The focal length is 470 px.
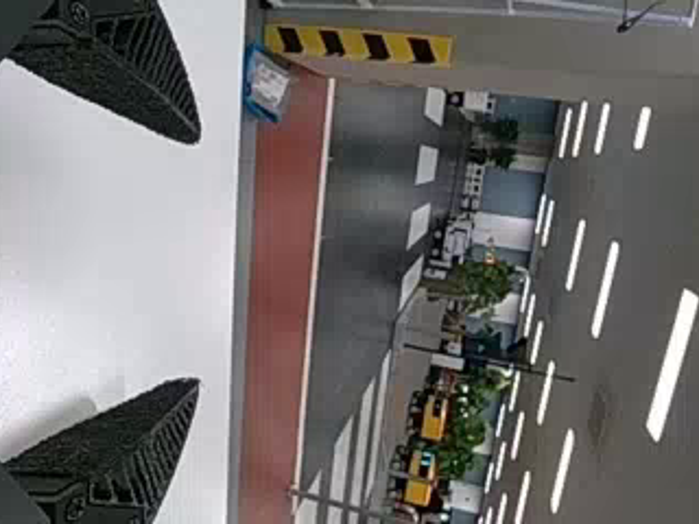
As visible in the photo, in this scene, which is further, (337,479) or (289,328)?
(337,479)

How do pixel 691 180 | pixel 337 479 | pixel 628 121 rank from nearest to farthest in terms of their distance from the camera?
pixel 691 180
pixel 337 479
pixel 628 121

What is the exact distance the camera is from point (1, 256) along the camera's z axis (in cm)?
26.6

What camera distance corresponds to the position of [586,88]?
200.0 cm

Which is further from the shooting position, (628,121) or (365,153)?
(628,121)

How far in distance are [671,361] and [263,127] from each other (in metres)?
3.479

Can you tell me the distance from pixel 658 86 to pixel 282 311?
7.368 feet

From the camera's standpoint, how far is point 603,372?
17.432ft

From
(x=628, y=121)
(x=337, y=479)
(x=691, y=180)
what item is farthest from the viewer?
(x=628, y=121)

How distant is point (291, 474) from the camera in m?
3.564

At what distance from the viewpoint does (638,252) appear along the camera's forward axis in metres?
4.753

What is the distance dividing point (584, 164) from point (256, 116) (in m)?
8.016

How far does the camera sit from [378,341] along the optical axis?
18.871 feet

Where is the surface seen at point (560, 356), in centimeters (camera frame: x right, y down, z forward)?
(358.1, 161.6, 776.0)

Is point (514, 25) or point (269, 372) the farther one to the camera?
point (269, 372)

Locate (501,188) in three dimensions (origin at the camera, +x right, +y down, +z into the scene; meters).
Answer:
(4.183, -2.013, 12.708)

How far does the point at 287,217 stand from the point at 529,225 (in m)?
11.239

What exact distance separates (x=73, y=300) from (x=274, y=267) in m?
2.421

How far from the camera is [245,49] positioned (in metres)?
1.848

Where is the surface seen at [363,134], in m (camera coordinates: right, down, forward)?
(0.122, -1.038, 3.841)

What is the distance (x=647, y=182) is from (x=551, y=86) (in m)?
3.629

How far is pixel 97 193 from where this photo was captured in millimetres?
318

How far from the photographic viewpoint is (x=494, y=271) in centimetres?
908.4
